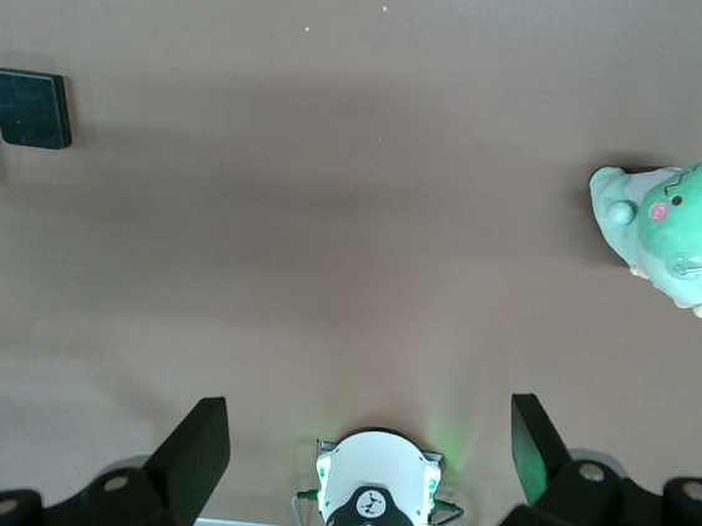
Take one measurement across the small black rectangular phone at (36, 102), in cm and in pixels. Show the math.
True span ≈ 8.5 cm
Opposite edges: (36, 72), (36, 147)
Span in the image = 147 − 72 = 75 px
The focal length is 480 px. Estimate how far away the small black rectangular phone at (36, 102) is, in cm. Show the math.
Distance from the camera = focal length × true span / span in the image = 480 × 8.5 / 75 = 54.4 cm
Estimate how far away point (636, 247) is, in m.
0.454
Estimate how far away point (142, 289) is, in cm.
63.9
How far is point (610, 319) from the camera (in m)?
0.612
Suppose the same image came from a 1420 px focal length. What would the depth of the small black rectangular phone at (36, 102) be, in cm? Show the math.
Distance from the camera = focal length × true span / span in the image = 1420 × 8.5 / 75 = 160.9 cm
